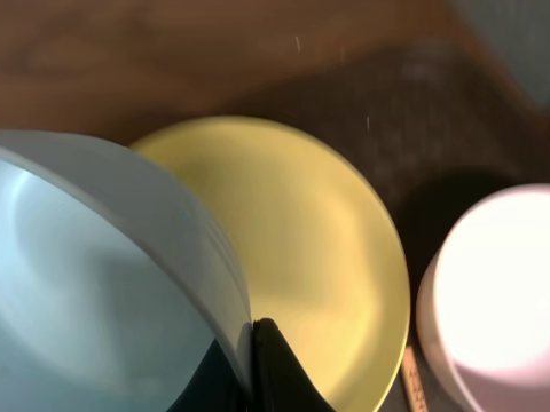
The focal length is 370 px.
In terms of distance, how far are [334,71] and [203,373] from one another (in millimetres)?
231

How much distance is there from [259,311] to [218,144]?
0.322ft

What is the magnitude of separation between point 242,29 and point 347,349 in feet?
0.73

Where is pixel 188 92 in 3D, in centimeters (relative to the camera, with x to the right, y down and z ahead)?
(-5.9, -7.7, 24.7)

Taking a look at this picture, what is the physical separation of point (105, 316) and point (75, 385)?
0.087 feet

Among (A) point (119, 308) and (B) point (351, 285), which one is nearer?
(A) point (119, 308)

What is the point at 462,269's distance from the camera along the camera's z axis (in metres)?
0.20

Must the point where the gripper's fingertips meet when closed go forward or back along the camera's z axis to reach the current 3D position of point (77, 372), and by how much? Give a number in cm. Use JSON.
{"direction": "forward", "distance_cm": 3.0}

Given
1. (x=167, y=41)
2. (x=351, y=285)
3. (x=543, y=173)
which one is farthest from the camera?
(x=167, y=41)

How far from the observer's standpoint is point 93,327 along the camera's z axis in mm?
126

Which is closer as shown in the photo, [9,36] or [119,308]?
[119,308]

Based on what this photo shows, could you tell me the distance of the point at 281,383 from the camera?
6.1 cm

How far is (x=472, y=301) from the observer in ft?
0.67

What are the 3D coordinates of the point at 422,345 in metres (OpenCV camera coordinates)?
(0.074, 0.070, 0.193)

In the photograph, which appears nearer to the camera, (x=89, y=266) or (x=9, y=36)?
(x=89, y=266)

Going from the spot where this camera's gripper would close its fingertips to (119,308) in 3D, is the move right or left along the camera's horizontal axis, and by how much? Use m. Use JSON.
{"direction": "left", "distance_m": 0.045}

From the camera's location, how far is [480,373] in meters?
0.19

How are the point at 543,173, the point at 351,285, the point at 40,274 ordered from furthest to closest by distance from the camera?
the point at 543,173
the point at 351,285
the point at 40,274

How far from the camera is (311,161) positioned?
211 millimetres

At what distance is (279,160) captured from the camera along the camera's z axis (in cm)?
21.7

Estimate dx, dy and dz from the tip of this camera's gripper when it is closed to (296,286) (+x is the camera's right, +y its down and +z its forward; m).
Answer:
(0.020, 0.011, 0.114)

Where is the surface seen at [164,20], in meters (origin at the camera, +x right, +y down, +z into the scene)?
(-0.081, -0.137, 0.266)

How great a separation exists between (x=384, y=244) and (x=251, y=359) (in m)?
0.14

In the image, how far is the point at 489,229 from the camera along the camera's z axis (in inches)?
7.73

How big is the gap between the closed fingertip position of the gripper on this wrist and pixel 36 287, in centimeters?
7.9

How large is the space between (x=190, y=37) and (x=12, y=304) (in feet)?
0.70

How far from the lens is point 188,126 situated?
214mm
